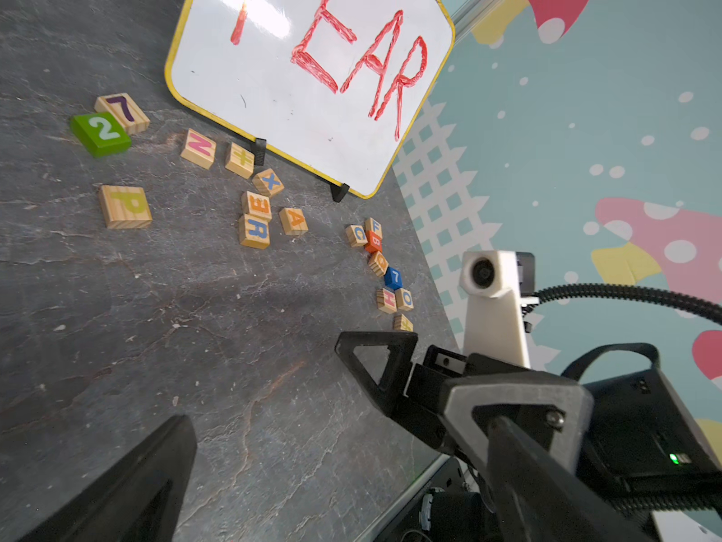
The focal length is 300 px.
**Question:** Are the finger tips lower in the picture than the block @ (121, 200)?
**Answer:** Yes.

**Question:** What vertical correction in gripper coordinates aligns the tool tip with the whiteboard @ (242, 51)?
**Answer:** In gripper coordinates, the vertical correction needed to align with the whiteboard @ (242, 51) is 5.2 inches up.

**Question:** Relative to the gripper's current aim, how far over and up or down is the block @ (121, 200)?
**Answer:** Slide 6.9 inches to the left and 0.8 inches up.

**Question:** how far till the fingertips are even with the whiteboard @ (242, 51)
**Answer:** 12.7 inches from the fingertips.

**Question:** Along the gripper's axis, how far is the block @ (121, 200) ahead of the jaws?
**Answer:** 7.1 inches or so.

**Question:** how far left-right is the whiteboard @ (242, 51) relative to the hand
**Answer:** 4.0 inches to the left.

